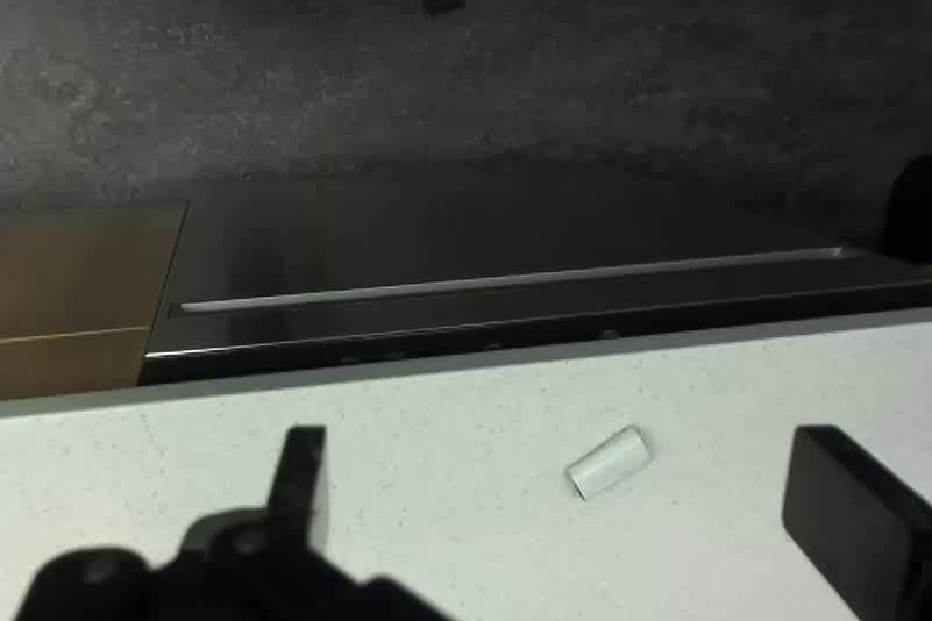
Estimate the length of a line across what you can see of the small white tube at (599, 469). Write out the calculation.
Actual span: about 5.6 cm
Endpoints: (574, 487), (644, 440)
Apparent span = sqrt((644 - 574)^2 + (487 - 440)^2) = 84 px
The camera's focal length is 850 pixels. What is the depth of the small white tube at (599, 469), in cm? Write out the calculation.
Distance from the camera = focal length * actual span / apparent span = 850 * 5.6 / 84 = 56.7 cm
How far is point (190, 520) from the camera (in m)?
0.535
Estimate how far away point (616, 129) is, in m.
1.365
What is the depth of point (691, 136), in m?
1.390
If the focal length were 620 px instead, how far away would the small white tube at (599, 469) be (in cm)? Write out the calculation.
Distance from the camera = focal length * actual span / apparent span = 620 * 5.6 / 84 = 41.3 cm
